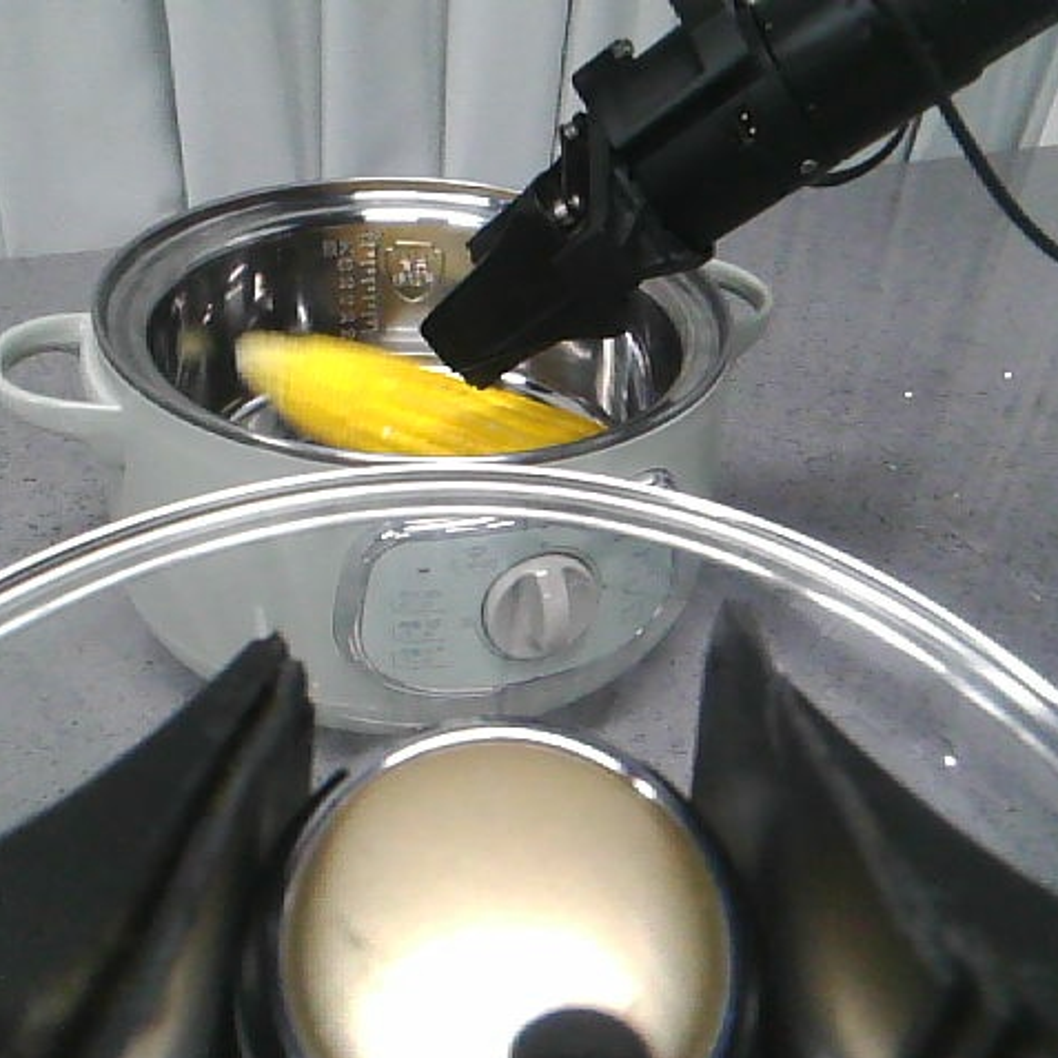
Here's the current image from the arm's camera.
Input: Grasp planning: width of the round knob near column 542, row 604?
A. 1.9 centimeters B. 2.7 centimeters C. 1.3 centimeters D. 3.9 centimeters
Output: D
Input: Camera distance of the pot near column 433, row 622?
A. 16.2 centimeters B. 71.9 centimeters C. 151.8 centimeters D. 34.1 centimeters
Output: D
